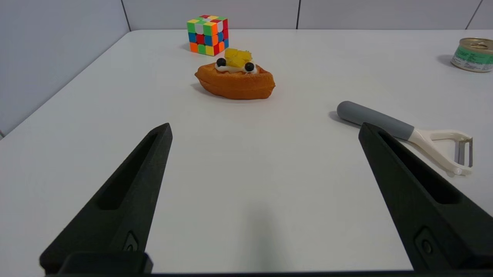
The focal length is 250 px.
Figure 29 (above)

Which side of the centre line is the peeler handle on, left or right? right
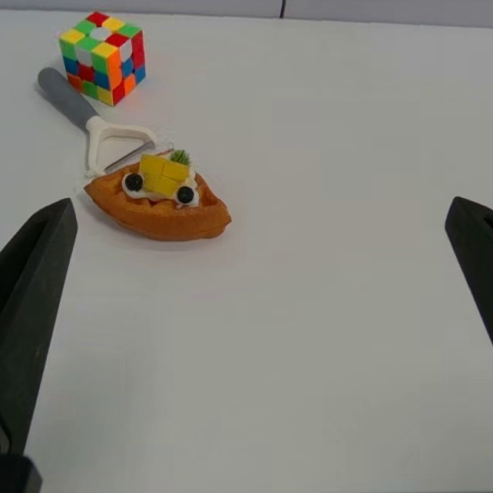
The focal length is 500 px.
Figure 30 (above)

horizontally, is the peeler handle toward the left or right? left
